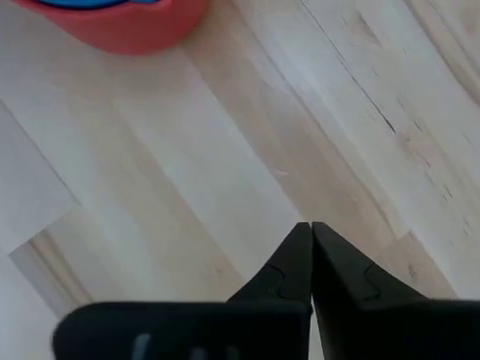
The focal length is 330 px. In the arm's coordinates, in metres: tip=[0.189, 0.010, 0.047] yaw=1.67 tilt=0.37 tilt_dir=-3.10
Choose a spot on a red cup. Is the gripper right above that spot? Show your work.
Red cup: pixel (129, 28)
Spot straight below the gripper: (297, 219)
Offset right in the image ≈ -0.071 m
Offset up in the image ≈ 0.080 m
Image right, in the arm's axes = (cos(yaw), sin(yaw)) = (cos(1.67), sin(1.67)) = (-0.099, 0.995)
Image up, in the arm's axes = (-sin(yaw), cos(yaw)) = (-0.995, -0.099)
Move = offset right · image right + offset up · image up = -0.071 · (-0.099, 0.995) + 0.080 · (-0.995, -0.099) = (-0.073, -0.079) m
Target = tip + move = (0.189, 0.010) + (-0.073, -0.079) = (0.116, -0.069) m
Length of the move = √((-0.073)² + (-0.079)²) = 0.108 m
Lined up (within 0.02 m)? 0.108 ≥ 0.02, so no
